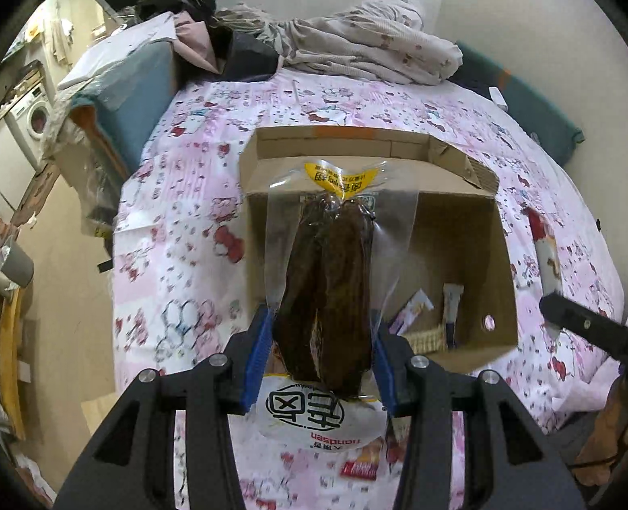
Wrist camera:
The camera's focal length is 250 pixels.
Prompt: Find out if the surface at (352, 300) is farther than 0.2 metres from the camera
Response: No

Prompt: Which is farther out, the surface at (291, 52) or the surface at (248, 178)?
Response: The surface at (291, 52) is deeper.

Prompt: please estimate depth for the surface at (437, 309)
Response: Somewhere near 0.297 metres.

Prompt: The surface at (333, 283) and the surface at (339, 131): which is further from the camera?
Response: I'd go with the surface at (339, 131).

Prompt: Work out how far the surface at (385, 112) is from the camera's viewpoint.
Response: 0.559 metres.

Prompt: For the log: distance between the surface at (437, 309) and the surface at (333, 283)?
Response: Straight line: 0.262 metres.

